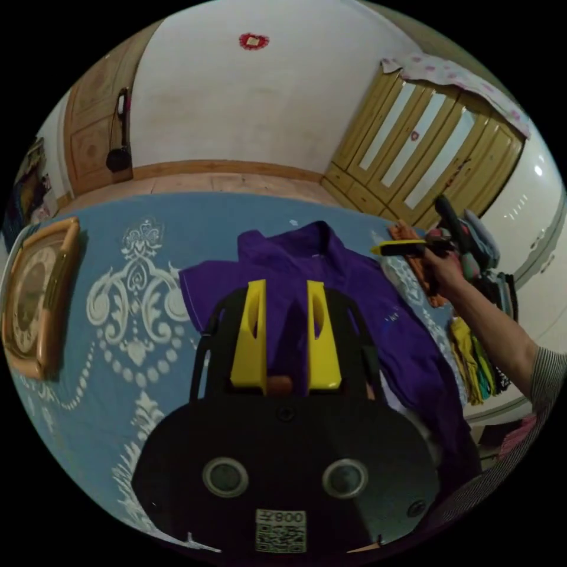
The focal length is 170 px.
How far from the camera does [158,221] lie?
29.2 centimetres

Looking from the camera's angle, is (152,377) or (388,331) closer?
(152,377)

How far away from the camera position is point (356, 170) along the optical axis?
1611mm

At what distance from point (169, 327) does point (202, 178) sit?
6.035ft

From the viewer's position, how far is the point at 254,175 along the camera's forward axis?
66.73 inches

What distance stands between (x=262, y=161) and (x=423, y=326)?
2.152 m

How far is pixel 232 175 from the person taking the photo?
1561mm

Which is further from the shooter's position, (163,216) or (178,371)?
(163,216)

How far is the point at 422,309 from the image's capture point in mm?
457

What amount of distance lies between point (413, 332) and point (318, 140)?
2.345 m

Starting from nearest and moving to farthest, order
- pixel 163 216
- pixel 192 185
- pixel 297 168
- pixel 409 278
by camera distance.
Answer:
1. pixel 163 216
2. pixel 409 278
3. pixel 192 185
4. pixel 297 168

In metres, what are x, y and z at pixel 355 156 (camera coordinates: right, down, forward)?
(0.839, -1.641, 1.554)

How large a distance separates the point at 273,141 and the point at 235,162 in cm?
50.6

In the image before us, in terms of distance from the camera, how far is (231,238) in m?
0.333

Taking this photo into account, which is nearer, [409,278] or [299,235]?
[299,235]

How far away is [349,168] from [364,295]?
210.8cm

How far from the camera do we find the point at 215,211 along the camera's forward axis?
1.182ft

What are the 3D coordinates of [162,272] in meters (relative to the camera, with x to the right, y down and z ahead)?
(-0.224, -0.030, 0.246)

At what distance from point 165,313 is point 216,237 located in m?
0.185

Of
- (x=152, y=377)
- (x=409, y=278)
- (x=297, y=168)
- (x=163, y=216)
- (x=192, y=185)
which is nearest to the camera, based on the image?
(x=152, y=377)

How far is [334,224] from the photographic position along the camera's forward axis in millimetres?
503

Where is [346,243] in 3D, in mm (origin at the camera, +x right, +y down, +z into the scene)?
(178, -137, 470)

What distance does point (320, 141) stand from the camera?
1.596 metres
